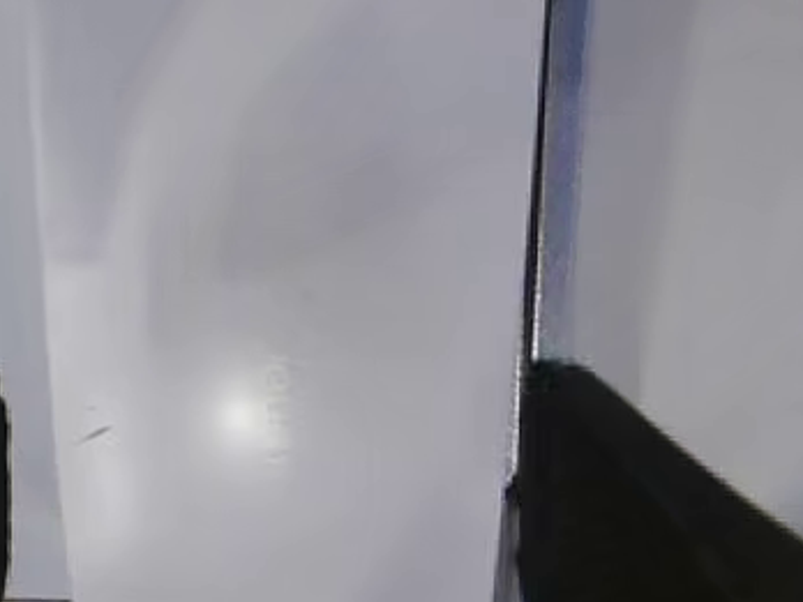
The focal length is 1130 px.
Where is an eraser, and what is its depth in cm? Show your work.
Pixel: (287, 271)
Endpoints: (42, 278), (521, 303)
Apparent size = √((521 - 42)² + (303 - 278)²) = 480 px
Actual size ≈ 6.5 cm
Distance = focal length × actual size / apparent size = 1130 × 6.5 / 480 = 15.3 cm
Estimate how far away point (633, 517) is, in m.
0.095
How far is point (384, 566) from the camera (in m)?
0.168
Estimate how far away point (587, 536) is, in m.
0.103
